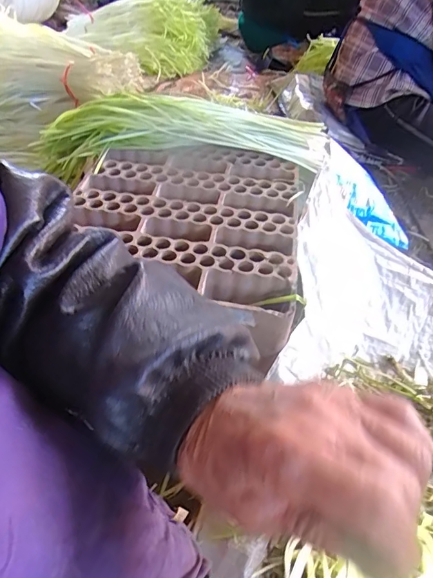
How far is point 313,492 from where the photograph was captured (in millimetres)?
157

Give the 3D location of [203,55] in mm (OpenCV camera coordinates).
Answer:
(-51, -937, 1767)

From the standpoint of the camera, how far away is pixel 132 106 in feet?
2.41

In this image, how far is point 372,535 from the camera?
146mm

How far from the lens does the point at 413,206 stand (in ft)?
3.68

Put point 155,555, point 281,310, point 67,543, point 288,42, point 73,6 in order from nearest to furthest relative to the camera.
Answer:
point 67,543 → point 155,555 → point 281,310 → point 288,42 → point 73,6

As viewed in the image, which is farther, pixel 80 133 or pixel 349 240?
pixel 349 240

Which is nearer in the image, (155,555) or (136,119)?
(155,555)

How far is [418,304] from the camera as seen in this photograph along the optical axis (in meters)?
0.86

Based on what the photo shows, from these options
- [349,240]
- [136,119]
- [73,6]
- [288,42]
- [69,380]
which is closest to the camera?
[69,380]

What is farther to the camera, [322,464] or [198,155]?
[198,155]

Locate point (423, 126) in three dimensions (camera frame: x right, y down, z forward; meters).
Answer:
(0.502, -0.394, 1.063)

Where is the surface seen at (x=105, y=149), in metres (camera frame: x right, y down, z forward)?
(-0.181, -0.229, 0.719)

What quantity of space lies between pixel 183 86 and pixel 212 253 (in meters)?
1.21

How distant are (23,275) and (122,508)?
144 millimetres

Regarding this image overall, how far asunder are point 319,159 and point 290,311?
1.140ft

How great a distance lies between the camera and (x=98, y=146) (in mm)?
719

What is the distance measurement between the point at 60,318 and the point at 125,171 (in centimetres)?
49.1

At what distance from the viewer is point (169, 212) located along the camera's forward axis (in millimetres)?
621

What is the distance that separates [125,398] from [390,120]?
3.560ft

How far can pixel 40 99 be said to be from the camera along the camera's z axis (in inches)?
39.94

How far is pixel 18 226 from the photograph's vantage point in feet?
0.91

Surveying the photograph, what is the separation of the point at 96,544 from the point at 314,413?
11.6 cm
